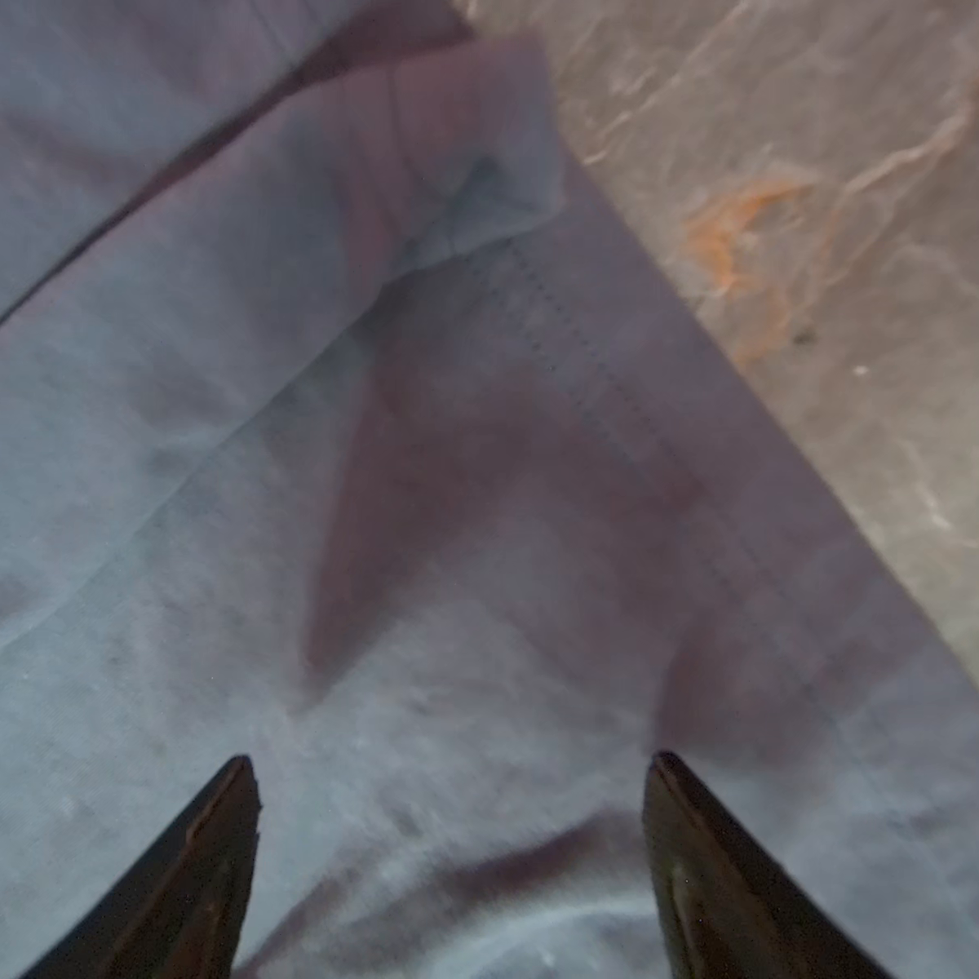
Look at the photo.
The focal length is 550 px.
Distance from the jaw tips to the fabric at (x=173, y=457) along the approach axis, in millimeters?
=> 34 millimeters
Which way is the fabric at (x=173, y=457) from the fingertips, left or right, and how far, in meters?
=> left by 0.053 meters
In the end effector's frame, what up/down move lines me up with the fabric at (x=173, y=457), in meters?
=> up by 0.045 meters
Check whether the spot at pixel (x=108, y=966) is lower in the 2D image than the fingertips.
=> yes
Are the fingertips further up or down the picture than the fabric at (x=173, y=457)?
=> down
